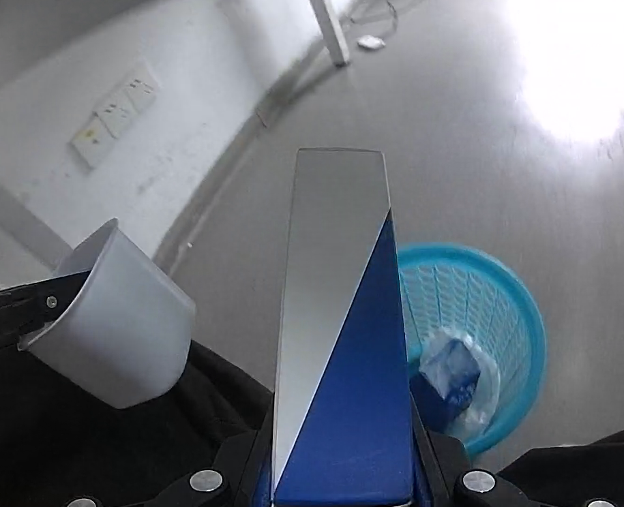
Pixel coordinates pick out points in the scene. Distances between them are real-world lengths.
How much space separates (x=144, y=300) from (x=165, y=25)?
35.84 inches

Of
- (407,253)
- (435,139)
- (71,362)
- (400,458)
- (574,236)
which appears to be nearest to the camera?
(400,458)

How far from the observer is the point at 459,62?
1151 mm

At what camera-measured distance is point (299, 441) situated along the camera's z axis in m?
0.087

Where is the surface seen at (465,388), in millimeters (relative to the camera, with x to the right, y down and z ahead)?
(220, 192, 551)

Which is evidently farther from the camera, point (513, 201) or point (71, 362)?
point (513, 201)

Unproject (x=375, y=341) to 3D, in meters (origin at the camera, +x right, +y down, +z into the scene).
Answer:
(0.016, 0.022, 0.101)

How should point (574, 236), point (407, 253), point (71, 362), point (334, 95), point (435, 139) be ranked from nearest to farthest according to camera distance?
point (71, 362)
point (407, 253)
point (574, 236)
point (435, 139)
point (334, 95)

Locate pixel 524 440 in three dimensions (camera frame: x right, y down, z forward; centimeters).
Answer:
(32.7, 28.2, 53.7)

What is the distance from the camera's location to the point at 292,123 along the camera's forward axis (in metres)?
1.196

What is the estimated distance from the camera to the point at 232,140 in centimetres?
113.3

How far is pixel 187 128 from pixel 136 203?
23.3 centimetres

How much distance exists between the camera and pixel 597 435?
1.621 ft

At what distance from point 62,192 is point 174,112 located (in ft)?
1.123

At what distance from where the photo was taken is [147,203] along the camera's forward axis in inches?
36.17

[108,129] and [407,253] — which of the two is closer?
[407,253]

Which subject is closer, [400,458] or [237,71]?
[400,458]

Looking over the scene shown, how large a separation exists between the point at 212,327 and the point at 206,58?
674 millimetres

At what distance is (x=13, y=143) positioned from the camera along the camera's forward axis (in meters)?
0.601

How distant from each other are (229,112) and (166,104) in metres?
0.229

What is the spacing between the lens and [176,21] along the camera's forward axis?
2.822ft

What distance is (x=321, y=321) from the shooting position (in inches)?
4.12

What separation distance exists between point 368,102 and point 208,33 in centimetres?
48.7
